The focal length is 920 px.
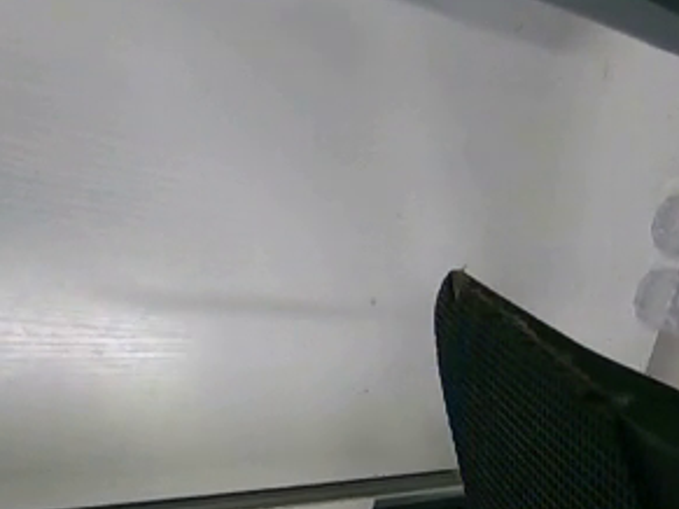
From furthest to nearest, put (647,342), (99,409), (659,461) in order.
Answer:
1. (647,342)
2. (99,409)
3. (659,461)

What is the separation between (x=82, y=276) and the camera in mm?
464

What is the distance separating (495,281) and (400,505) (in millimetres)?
182

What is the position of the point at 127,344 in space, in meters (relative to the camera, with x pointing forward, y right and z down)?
(0.498, -0.117, 0.049)

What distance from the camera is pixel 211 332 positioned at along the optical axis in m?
0.538

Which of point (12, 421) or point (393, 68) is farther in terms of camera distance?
point (393, 68)

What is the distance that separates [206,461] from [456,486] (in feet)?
0.865

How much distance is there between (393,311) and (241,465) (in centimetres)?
14.8

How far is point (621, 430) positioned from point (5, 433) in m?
0.429

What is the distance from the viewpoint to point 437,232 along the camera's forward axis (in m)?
0.654

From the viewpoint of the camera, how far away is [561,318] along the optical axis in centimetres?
80.8

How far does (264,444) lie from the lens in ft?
1.975

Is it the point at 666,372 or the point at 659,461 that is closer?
the point at 659,461

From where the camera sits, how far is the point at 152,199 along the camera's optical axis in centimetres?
47.9

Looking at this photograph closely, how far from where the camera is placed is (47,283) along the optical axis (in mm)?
450

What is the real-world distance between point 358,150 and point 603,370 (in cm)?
47.5

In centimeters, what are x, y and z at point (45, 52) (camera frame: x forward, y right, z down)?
(40.8, -13.7, -9.4)

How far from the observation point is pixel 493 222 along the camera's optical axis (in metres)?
0.697

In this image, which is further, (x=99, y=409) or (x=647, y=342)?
(x=647, y=342)

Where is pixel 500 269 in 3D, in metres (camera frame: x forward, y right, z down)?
(0.723, 0.119, 0.010)

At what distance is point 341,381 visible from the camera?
63.6 centimetres

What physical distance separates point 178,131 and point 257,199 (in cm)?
7.4

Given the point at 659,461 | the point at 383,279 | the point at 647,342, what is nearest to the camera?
the point at 659,461
